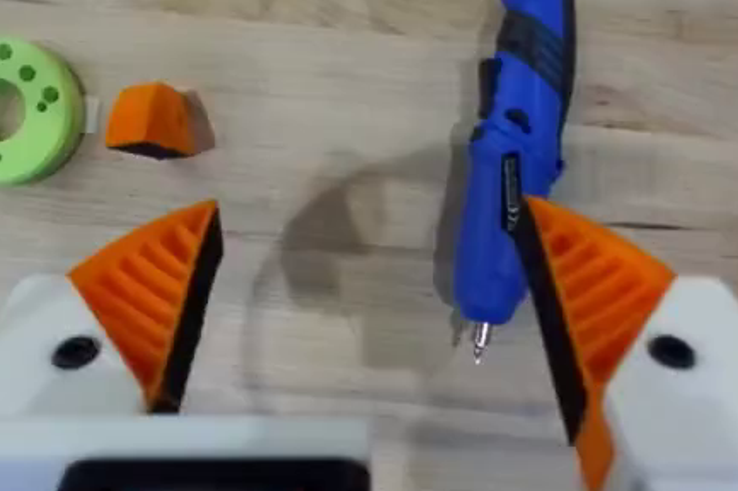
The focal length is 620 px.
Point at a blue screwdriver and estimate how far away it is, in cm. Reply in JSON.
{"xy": [508, 144], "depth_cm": 34.7}
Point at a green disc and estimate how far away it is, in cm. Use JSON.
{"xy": [0, 109], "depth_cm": 38.6}
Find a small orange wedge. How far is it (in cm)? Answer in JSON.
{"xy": [152, 118], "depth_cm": 31.4}
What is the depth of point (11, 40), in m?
0.370
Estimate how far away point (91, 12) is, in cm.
39.1
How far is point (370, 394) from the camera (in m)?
0.384
